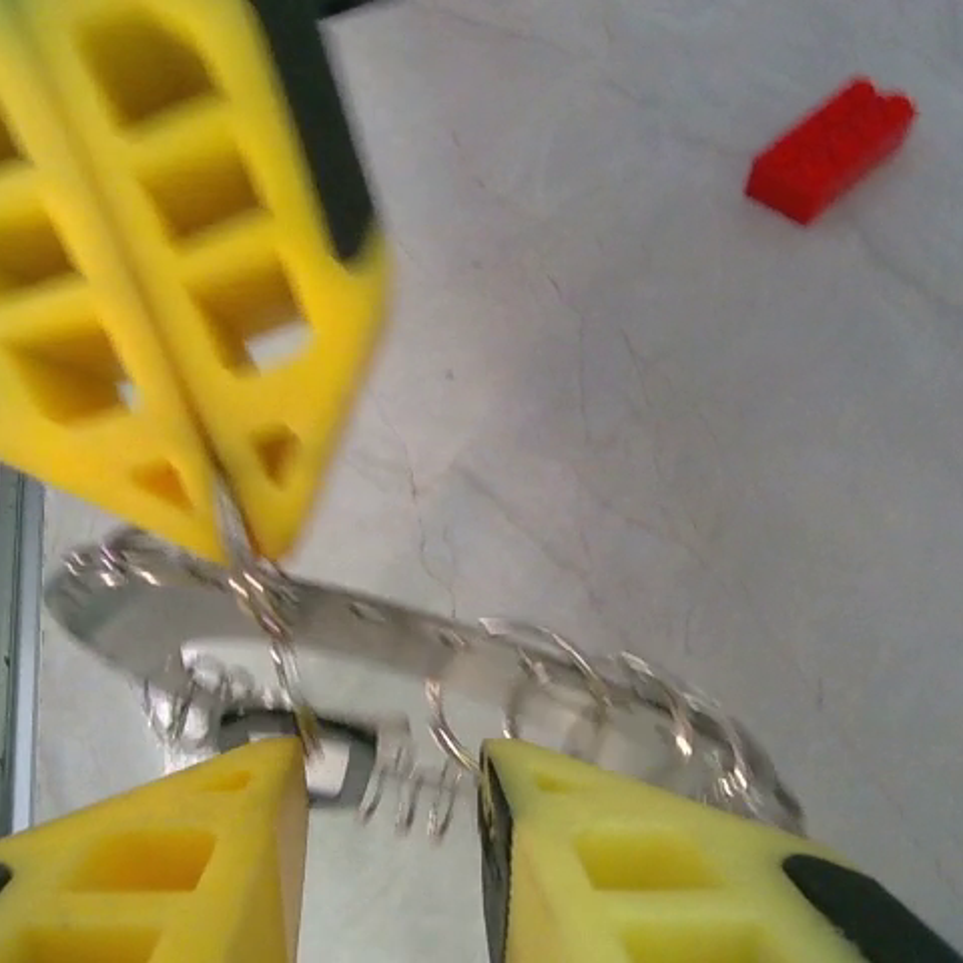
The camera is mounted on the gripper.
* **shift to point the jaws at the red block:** 180 millimeters right / 55 millimeters up
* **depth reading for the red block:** 316 millimeters
